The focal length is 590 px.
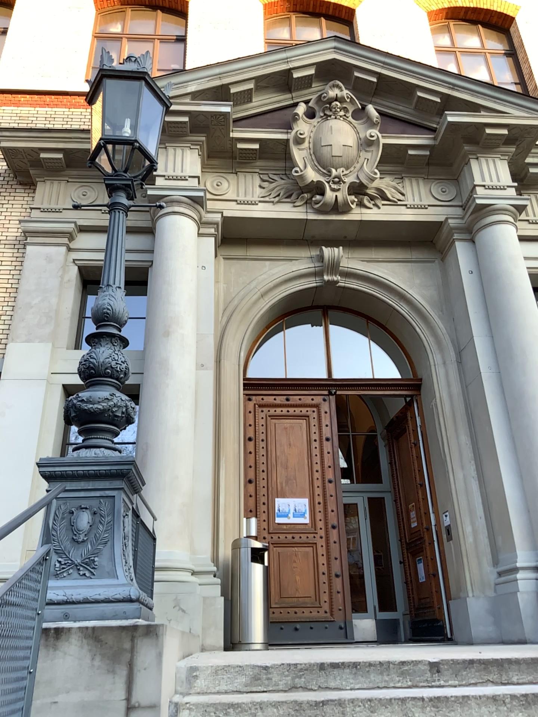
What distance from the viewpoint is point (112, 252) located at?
146 inches

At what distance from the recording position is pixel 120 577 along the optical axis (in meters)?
2.76

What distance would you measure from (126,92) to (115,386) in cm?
222

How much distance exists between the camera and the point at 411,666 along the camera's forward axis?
9.90 ft

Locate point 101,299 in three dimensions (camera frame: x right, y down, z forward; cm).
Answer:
(-98, -30, 350)

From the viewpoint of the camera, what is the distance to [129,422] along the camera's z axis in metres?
3.26

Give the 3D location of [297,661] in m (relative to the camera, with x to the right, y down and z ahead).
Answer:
(0.15, 1.55, 2.97)

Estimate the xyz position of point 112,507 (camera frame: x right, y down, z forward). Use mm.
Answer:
(-768, 769, 2934)

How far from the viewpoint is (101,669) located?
2.38m

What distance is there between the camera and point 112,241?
373 centimetres

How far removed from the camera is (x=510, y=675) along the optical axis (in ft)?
9.85

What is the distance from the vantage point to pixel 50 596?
231 centimetres

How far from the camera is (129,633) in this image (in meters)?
2.46

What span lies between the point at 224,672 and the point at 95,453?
1255 millimetres

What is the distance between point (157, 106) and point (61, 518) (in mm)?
3245
